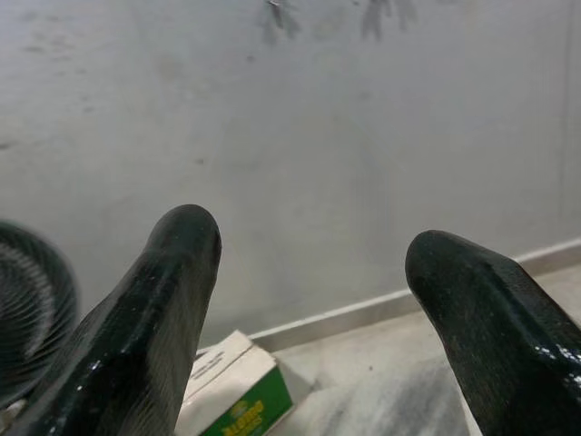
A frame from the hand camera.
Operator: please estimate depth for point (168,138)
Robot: About 85.5cm from the camera.
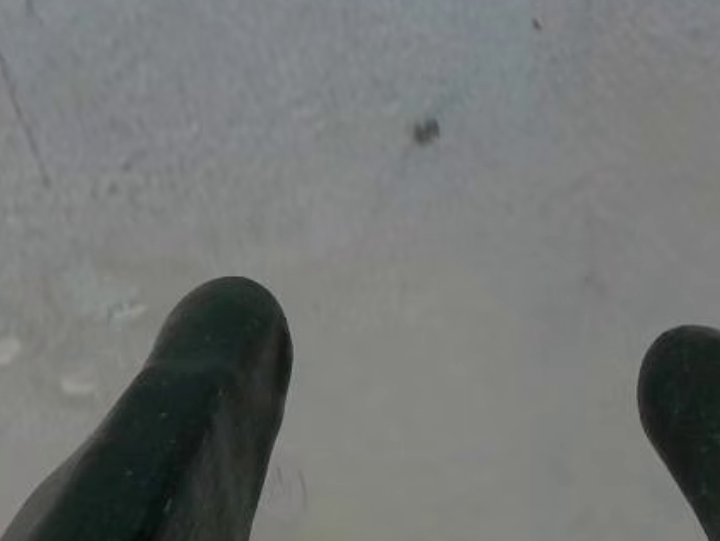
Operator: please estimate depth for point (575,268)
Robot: About 22.4cm from the camera.
